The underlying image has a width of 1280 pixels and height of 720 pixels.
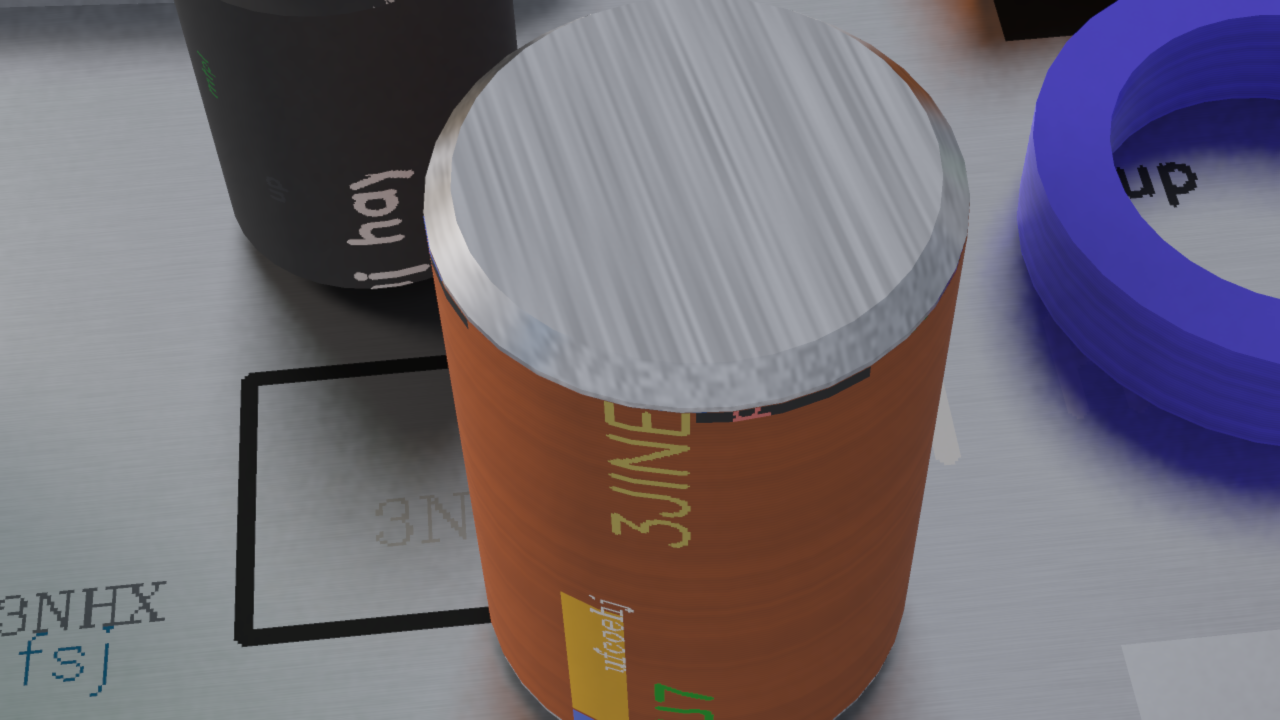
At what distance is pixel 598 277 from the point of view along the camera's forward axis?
0.837 ft

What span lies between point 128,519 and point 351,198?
0.236ft

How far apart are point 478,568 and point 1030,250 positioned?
12.6 cm

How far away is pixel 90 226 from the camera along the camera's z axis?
0.408 m

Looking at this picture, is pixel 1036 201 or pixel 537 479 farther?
pixel 1036 201

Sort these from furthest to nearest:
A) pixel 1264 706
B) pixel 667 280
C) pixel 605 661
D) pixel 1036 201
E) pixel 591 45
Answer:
pixel 1036 201, pixel 1264 706, pixel 605 661, pixel 591 45, pixel 667 280

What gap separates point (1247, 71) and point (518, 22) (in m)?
0.157

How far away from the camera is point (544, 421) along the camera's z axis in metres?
0.260

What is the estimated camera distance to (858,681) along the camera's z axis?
32.9cm

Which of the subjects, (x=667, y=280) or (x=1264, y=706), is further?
(x=1264, y=706)

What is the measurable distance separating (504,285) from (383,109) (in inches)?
4.17

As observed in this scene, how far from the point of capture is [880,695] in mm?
340

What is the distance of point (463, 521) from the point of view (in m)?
0.363

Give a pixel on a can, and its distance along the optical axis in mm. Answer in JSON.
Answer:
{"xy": [696, 353], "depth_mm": 247}

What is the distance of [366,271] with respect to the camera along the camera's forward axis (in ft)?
1.262

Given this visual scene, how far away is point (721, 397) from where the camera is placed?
0.247 m

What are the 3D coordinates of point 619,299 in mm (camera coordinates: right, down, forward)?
(-3, -8, 253)

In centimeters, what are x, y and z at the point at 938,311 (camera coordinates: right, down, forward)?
(3.9, -0.6, 26.0)
